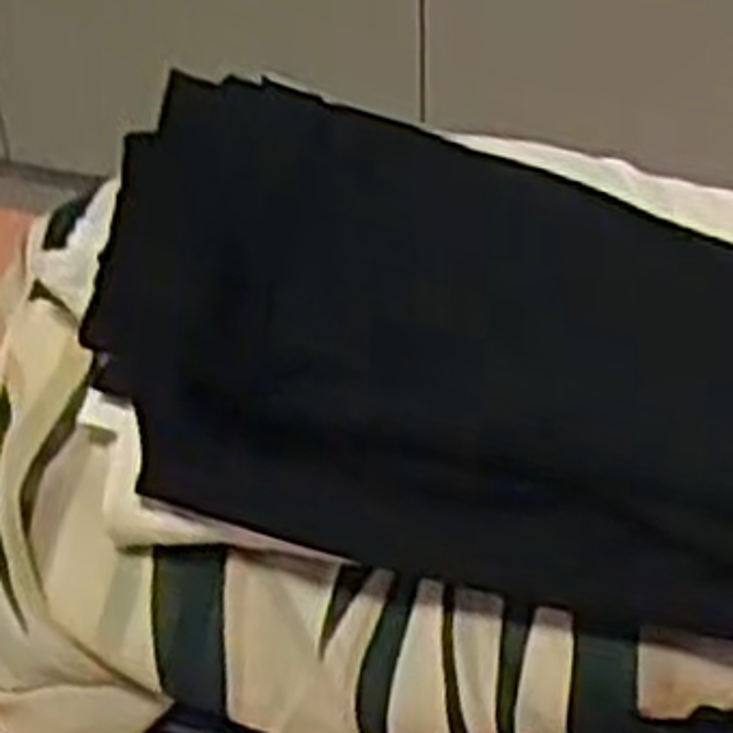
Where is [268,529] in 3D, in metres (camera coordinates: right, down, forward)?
(-0.031, 0.051, 0.505)

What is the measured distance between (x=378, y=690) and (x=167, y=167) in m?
0.18

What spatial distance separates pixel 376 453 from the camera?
49.1cm

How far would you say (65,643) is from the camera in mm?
526

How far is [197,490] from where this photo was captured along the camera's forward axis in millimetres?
511

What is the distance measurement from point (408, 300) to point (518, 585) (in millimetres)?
99

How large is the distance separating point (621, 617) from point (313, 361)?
123mm

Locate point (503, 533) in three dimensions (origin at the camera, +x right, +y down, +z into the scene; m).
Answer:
(0.042, 0.051, 0.485)

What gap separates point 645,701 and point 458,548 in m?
0.08

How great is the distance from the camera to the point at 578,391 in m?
0.50

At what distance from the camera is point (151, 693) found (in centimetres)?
53.0

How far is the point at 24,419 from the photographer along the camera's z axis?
1.836 feet

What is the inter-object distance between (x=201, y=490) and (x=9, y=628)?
80mm

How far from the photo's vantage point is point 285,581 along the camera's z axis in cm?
52.3

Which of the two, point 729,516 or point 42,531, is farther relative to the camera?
point 42,531

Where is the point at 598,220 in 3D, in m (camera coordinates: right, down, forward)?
(0.083, -0.052, 0.571)

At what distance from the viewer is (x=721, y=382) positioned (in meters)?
0.52

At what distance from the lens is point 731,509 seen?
0.48m

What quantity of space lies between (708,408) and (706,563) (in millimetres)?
60
